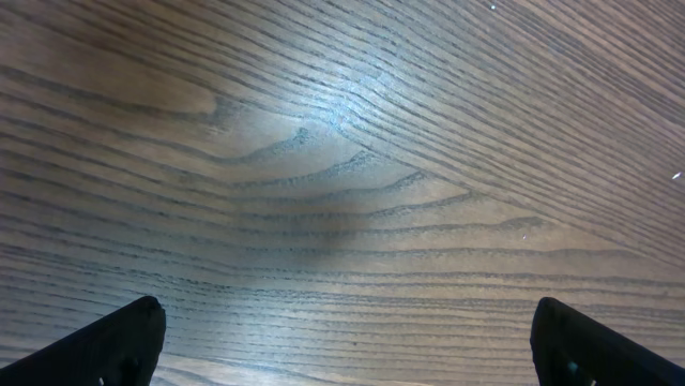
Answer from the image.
Operator: Of pixel [65, 190] and pixel [543, 130], is the latter farther from the camera?
Robot: yes
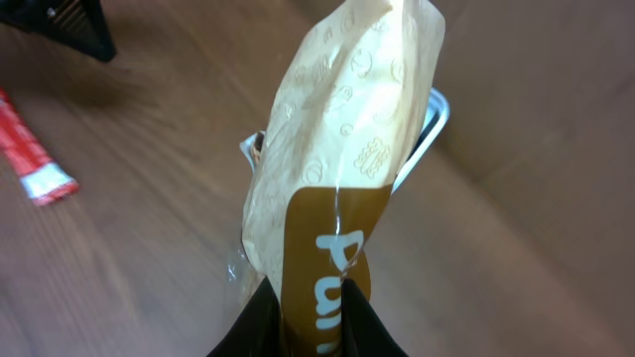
Operator: Of pixel [154, 40] and pixel [505, 109], is the latter farther from the camera?
Robot: no
